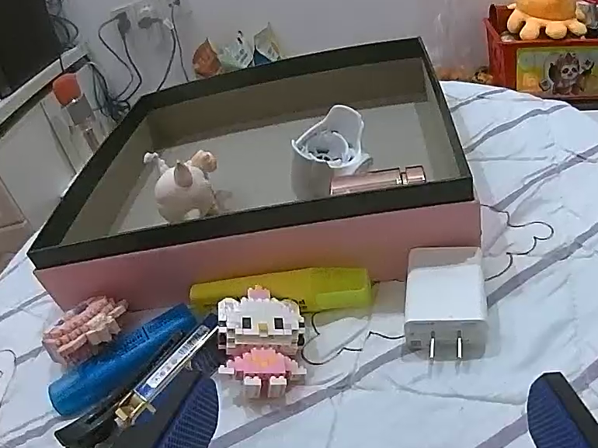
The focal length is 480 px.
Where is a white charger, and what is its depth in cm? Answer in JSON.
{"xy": [446, 295], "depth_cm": 22.7}
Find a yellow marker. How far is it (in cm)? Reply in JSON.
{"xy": [316, 287], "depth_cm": 25.1}
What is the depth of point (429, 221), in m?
0.242
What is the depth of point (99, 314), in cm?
24.4
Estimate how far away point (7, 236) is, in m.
0.956
